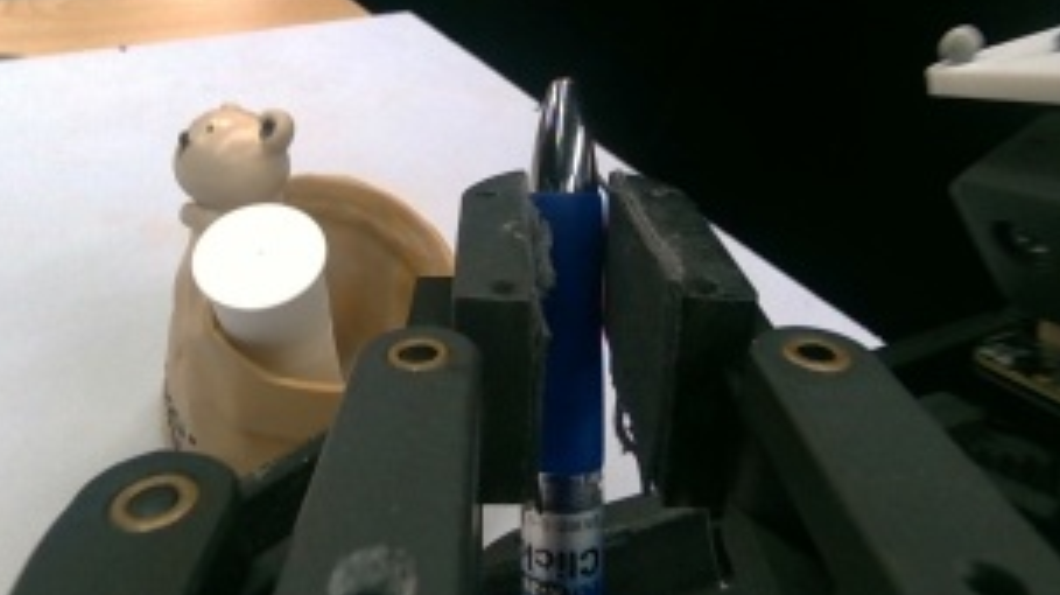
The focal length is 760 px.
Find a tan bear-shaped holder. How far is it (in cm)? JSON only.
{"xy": [246, 411], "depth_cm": 16.2}
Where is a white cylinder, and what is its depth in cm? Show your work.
Position in the image: (260, 253)
Edges: (254, 204), (272, 368)
Span in the image = √((272 − 254)² + (368 − 204)²) = 165 px
Real span ≈ 3.5 cm
Depth = focal length × real span / span in the image = 760 × 3.5 / 165 = 16.1 cm
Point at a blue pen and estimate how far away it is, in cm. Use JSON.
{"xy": [557, 516], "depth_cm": 8.8}
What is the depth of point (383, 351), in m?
0.071
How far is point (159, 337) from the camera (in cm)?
25.1
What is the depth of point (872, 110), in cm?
86.7
